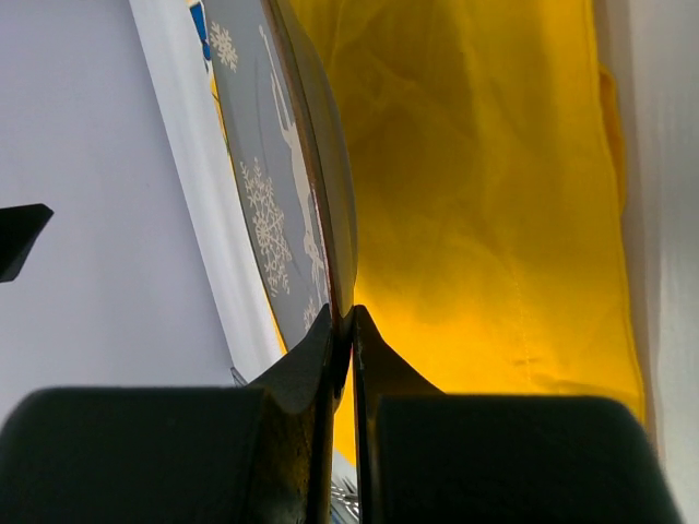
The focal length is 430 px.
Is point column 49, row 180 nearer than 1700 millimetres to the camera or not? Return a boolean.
True
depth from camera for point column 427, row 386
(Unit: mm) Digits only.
81
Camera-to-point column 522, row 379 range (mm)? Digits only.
183
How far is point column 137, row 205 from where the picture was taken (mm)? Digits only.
760
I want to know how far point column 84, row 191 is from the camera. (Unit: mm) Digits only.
716
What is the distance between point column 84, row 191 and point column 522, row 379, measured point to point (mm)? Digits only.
767
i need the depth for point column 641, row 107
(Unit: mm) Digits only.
114
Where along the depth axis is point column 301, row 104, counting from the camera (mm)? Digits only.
99
